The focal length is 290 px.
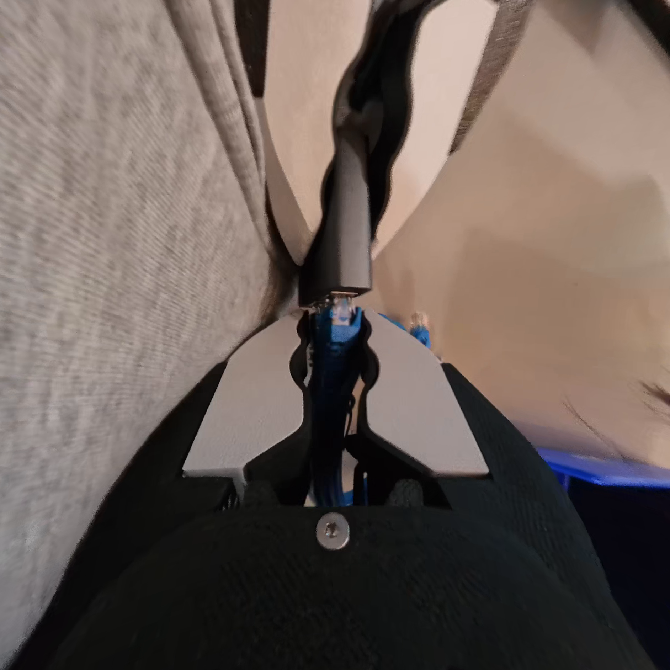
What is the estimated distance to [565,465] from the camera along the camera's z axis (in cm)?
15.2

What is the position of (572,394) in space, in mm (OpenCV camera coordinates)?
(230, 56, 276)

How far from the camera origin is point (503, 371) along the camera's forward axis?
0.251 meters

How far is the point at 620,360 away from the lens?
0.297 meters

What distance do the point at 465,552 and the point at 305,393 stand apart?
5.0cm

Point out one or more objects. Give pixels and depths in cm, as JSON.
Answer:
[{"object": "switch", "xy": [345, 242], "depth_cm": 10.2}, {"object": "blue ethernet plug", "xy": [343, 325], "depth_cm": 11.0}, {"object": "loose blue plug", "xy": [421, 329], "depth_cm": 21.0}]

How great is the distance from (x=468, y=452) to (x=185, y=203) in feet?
0.274

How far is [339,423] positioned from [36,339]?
0.307 ft

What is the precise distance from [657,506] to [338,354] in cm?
27.7

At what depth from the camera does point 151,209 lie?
52mm

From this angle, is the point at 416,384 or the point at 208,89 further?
the point at 416,384

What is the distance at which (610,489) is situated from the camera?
9.40 inches

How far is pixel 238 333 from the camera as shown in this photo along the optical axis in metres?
0.099

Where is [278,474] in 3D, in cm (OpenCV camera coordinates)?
(-1.4, 3.4, 7.1)

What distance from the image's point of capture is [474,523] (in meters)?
0.051

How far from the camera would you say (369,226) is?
108mm

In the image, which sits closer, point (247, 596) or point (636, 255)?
point (247, 596)

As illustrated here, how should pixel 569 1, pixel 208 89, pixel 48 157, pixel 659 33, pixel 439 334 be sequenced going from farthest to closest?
pixel 659 33, pixel 569 1, pixel 439 334, pixel 208 89, pixel 48 157
